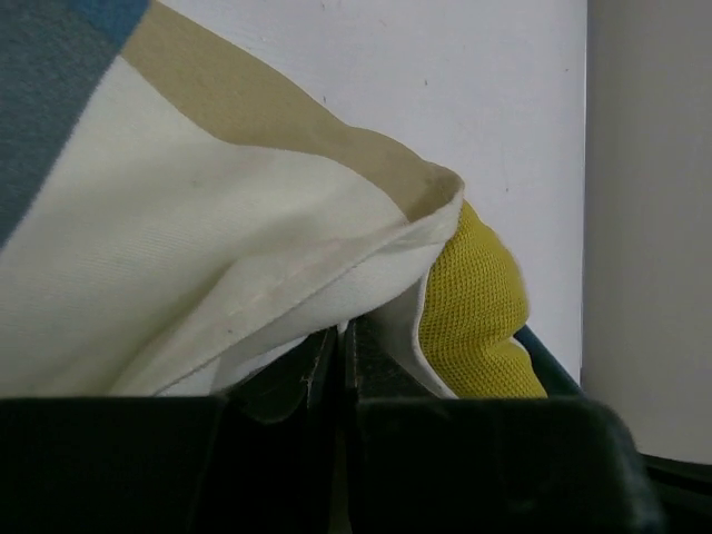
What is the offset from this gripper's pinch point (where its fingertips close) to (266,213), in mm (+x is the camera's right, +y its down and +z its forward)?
(-28, -38, 11)

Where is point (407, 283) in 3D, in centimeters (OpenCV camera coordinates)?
(1.5, 0.3, 13.0)

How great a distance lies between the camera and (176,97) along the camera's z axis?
15.2 centimetres

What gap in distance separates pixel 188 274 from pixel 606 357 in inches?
22.27

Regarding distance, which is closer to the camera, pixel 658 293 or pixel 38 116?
pixel 38 116

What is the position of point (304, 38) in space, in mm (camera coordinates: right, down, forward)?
(-25, -106, 195)

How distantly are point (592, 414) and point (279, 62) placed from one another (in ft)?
0.626

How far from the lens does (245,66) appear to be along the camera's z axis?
0.171 metres

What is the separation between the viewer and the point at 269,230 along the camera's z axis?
15.9 cm

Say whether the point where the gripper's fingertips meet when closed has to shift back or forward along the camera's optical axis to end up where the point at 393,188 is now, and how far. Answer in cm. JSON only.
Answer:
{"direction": "forward", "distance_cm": 4.0}

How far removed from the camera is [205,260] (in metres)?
0.147

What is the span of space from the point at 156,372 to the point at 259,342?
31 mm

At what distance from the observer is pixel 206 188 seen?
151 millimetres

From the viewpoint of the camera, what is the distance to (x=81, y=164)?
0.426 feet

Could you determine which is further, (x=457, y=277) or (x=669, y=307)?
(x=669, y=307)

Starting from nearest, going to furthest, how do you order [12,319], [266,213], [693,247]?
[12,319] < [266,213] < [693,247]

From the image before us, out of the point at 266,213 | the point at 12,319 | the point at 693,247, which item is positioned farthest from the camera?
the point at 693,247

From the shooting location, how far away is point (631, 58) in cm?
49.5

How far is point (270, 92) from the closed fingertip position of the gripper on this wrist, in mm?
99

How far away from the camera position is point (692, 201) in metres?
0.472

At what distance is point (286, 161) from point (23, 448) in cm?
15.1

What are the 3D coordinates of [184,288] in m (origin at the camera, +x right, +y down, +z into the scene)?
(-0.057, 0.005, 0.142)

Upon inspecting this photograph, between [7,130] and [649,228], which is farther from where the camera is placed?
[649,228]

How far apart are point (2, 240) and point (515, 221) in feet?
1.068

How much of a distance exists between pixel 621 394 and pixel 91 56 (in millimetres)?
626

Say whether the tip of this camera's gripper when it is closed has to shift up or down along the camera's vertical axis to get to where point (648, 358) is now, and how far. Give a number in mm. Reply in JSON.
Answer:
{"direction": "down", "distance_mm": 87}

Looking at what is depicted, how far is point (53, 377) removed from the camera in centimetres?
12.3
